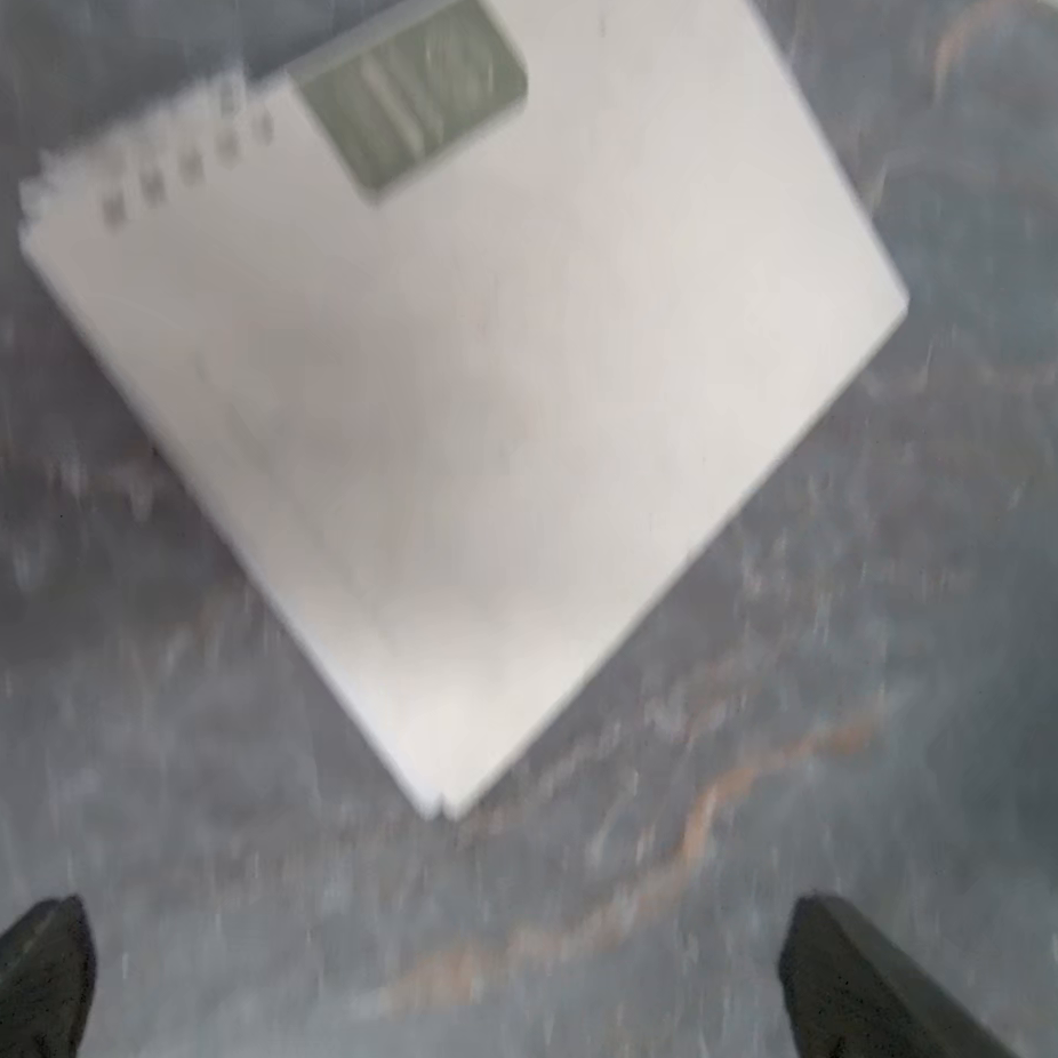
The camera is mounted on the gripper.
The width of the grey-green label is 0.031 m.
Judging by eye, the notebook at (479, 285) is 0.195 m from the camera.
Side to side, the width of the notebook at (479, 285) is about 0.156 m.
The z-distance from the camera to the grey-green label is 0.195 m.
The Euclidean distance from the grey-green label at (395, 103) to the notebook at (479, 285) measures 0.048 m.
